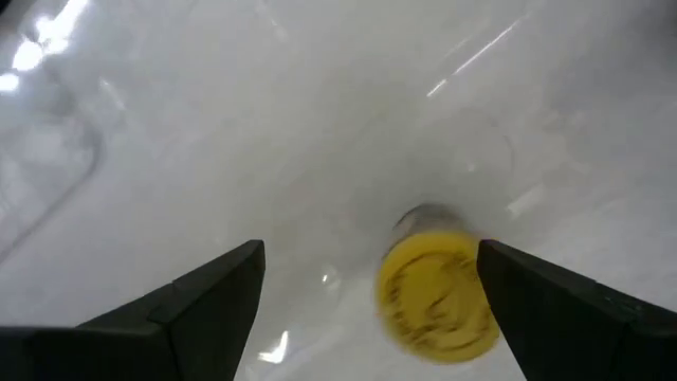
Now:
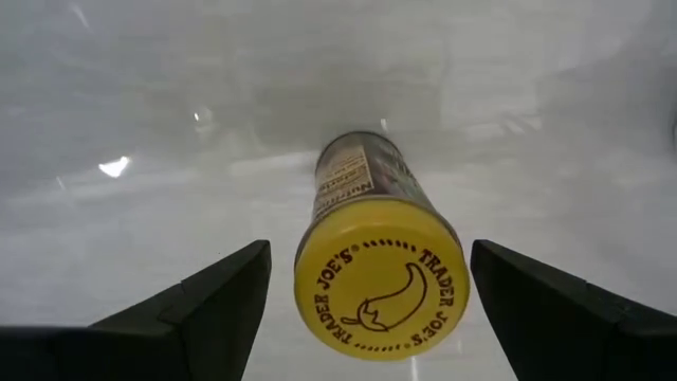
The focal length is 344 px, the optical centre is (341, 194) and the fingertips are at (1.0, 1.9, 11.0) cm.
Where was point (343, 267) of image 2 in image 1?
[403, 283]
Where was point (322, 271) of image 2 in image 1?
[390, 292]
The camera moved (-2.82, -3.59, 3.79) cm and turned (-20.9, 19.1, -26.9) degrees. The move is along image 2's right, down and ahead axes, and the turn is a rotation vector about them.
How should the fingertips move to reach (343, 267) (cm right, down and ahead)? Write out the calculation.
Match in image 1: (403, 283)
Lens distortion: small
With the camera's turn undone = (403, 283) rotated by (20.9, -19.1, 26.9) degrees = (273, 150)
Shift in y = 150 - 267 = -117 px
Pixels from centre = 150 - 194 = -44 px
Depth = (focal length * move down - pixels from centre * move ahead) / shift = (344 * (-3.59) - (-44) * 3.79) / (-117) = (-1234.96 - (-166.76)) / (-117) = -1068.2 / (-117) = 9.1 cm
Right of the camera = (x - centre x) * depth / focal length = (343 - 341) * 9.1 / 344 = 0.1 cm
Down from the camera = (y - centre y) * depth / focal length = (267 - 194) * 9.1 / 344 = 1.9 cm
From the fingertips = (right, down, depth) - fingertips = (0.1, 1.9, 9.1) - (1.0, 1.9, 11.0) = (-0.9, 0.0, -1.9) cm
Between the fingers? yes
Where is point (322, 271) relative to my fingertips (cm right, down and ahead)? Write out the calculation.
Match in image 1: (390, 292)
Lens distortion: small
With the camera's turn undone = (390, 292) rotated by (20.9, -19.1, 26.9) degrees = (257, 152)
Shift in y = 152 - 271 = -119 px
Pixels from centre = 152 - 194 = -42 px
Depth = (focal length * move down - pixels from centre * move ahead) / shift = (344 * (-3.59) - (-42) * 3.79) / (-119) = (-1234.96 - (-159.18)) / (-119) = -1075.78 / (-119) = 9.0 cm
Right of the camera = (x - centre x) * depth / focal length = (322 - 341) * 9.0 / 344 = -0.5 cm
Down from the camera = (y - centre y) * depth / focal length = (271 - 194) * 9.0 / 344 = 2.0 cm
From the fingertips = (right, down, depth) - fingertips = (-0.5, 2.0, 9.0) - (1.0, 1.9, 11.0) = (-1.5, 0.1, -2.0) cm
Between the fingers? yes
